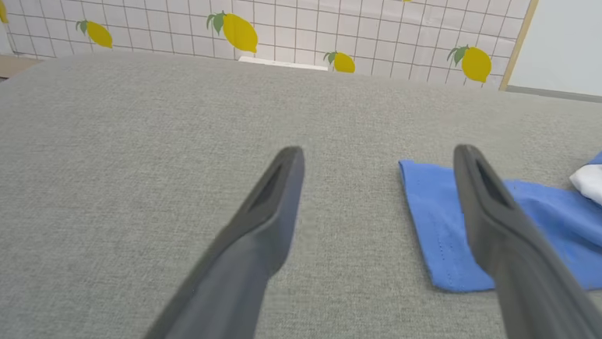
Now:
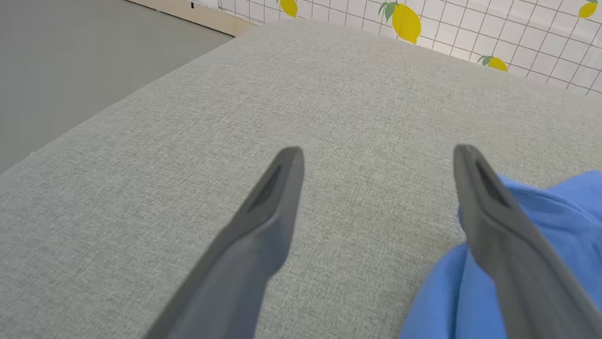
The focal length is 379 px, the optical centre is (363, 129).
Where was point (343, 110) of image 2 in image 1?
[102, 162]
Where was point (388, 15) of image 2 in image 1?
[218, 28]
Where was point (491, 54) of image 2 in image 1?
[335, 50]
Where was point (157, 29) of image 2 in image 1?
out of view
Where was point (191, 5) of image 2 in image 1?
out of view
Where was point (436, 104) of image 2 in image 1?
[229, 126]
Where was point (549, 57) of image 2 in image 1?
[388, 43]
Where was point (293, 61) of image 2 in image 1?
[46, 112]
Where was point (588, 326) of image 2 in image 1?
on the gripper
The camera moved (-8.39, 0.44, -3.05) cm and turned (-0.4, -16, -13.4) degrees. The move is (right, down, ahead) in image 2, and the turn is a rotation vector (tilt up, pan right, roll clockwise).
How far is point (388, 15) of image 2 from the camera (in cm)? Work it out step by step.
In image 1: (218, 28)
Lens distortion: small
Without the rotation = (218, 28) rotated by (0.4, 16, 13.4) degrees = (355, 13)
Disparity in x = 355 - 388 = -33 px
Pixels from centre = 355 - 363 = -8 px
Depth = (focal length × move right - pixels from centre × move ahead) / disparity = (379 × (-8.39) - (-8) × (-3.05)) / (-33) = (-3179.81 - 24.4) / (-33) = -3204.21 / (-33) = 97.1 cm
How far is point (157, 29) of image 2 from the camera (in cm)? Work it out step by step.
In image 1: out of view, so can't triangulate
Estimated depth ≈ 112.6 cm
